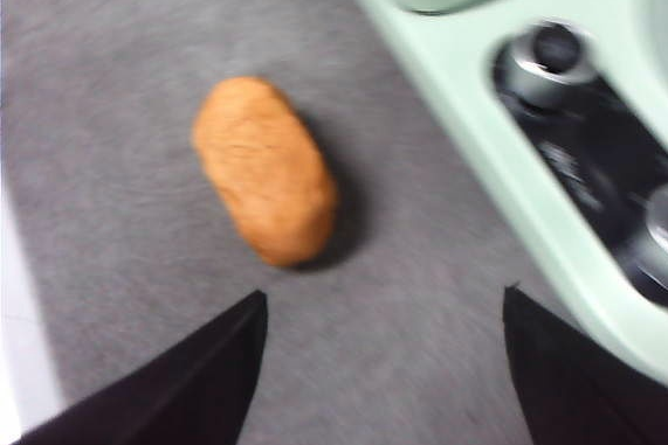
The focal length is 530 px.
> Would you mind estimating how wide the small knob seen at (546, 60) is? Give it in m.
0.036
